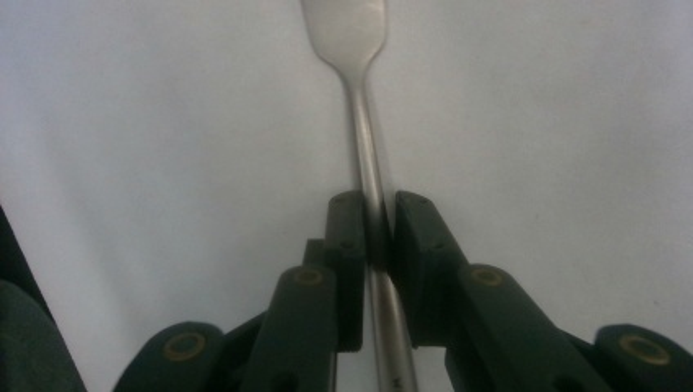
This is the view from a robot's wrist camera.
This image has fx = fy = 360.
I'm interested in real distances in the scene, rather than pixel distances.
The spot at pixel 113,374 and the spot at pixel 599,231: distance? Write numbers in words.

sixteen centimetres

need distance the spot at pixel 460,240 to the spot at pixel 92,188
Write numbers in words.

twelve centimetres

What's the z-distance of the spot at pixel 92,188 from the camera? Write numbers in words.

eleven centimetres

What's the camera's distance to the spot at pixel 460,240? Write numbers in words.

eleven centimetres

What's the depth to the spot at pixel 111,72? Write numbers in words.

eleven centimetres

